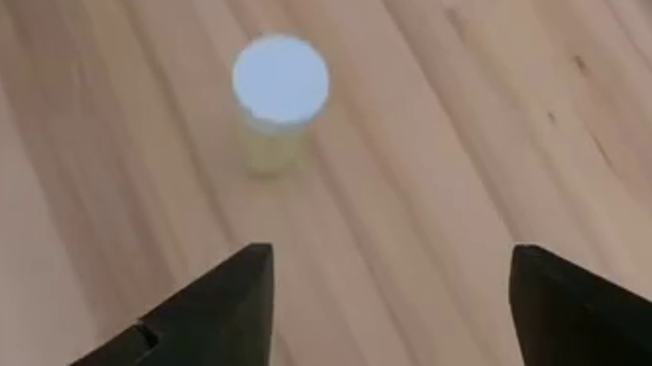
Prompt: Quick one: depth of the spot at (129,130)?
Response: Maybe 226mm.

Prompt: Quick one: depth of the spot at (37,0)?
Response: Maybe 234mm.

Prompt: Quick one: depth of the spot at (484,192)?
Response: Maybe 241mm.

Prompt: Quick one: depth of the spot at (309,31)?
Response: Maybe 248mm.

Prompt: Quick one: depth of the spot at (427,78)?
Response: Maybe 250mm.

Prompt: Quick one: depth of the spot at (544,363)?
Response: Maybe 93mm.

